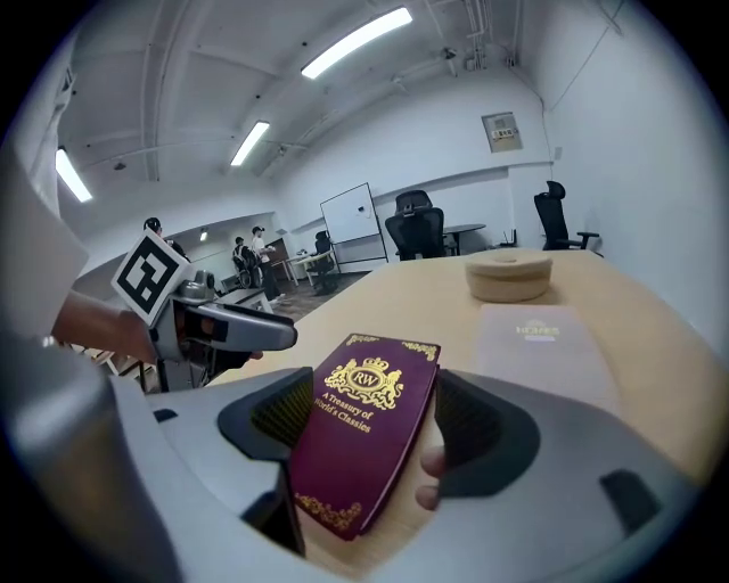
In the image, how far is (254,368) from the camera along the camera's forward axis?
0.32 meters

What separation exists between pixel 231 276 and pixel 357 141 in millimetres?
4663

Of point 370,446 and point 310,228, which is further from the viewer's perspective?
point 310,228

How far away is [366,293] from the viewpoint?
58.4cm

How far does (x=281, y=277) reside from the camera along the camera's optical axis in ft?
17.80

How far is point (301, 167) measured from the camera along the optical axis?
10.473 ft

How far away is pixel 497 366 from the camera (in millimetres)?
161

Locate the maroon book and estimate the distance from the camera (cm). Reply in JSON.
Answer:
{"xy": [359, 427], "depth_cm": 13.4}

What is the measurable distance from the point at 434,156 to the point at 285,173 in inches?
136.65

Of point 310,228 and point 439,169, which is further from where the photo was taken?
point 310,228

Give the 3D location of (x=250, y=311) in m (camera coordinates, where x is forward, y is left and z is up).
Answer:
(0.191, 0.155, -0.030)

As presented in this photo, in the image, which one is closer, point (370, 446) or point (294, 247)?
point (370, 446)

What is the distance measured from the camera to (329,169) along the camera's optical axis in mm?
2898

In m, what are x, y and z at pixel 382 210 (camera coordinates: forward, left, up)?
(2.843, -0.181, 1.360)

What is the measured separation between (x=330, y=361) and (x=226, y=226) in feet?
17.91

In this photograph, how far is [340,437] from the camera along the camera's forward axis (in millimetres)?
126

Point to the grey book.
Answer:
(547, 347)

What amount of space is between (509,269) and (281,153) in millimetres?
4060

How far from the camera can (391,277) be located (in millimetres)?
686
